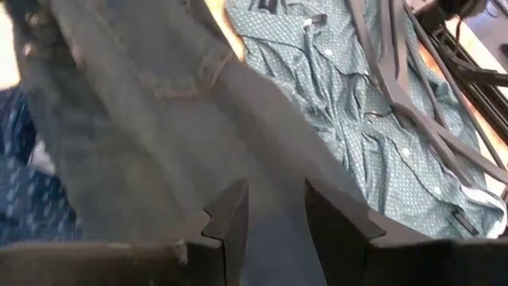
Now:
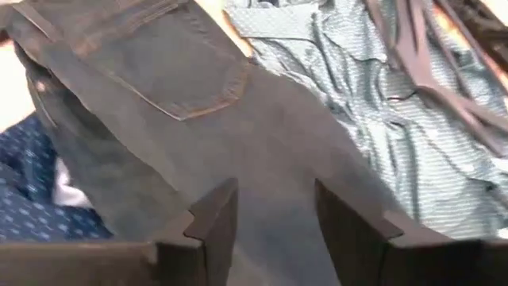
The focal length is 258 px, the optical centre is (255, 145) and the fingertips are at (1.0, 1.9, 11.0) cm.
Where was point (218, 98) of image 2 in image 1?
[195, 79]
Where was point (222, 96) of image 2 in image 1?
[198, 78]
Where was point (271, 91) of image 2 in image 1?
[250, 84]
